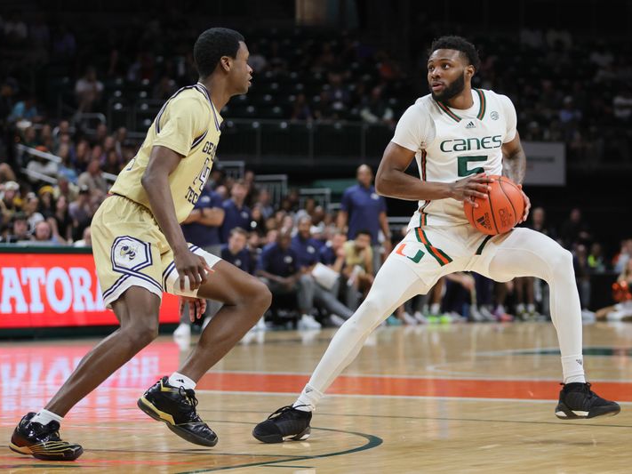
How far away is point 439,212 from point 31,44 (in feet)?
66.0

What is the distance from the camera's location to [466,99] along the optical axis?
645cm

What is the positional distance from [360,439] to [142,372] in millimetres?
4614

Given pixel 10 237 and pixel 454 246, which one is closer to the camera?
pixel 454 246

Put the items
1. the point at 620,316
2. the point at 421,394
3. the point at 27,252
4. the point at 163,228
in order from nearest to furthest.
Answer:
the point at 163,228 → the point at 421,394 → the point at 27,252 → the point at 620,316

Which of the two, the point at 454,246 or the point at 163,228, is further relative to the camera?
the point at 454,246

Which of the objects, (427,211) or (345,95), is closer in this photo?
(427,211)

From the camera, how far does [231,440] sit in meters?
5.87

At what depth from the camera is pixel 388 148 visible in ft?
21.1

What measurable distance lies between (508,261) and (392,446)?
4.23 ft

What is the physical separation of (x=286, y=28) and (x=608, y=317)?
13052mm

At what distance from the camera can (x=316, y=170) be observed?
26.3 metres

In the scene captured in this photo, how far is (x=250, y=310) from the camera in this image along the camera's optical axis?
19.1 ft

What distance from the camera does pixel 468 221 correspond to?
6368 millimetres

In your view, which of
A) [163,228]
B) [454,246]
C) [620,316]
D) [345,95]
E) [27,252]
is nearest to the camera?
[163,228]

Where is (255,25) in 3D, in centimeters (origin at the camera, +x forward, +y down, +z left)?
(3101, -546, 156)

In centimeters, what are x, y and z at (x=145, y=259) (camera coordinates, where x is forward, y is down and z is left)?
(553, 10, 79)

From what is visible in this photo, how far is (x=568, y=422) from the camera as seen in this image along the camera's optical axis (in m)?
6.53

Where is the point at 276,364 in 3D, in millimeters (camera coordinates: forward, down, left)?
(10900, 1153, 363)

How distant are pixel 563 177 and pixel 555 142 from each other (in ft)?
2.96

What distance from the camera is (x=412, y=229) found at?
651 cm

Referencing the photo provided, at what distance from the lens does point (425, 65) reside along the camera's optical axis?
97.1 feet

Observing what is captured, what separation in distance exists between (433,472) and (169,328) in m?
11.8
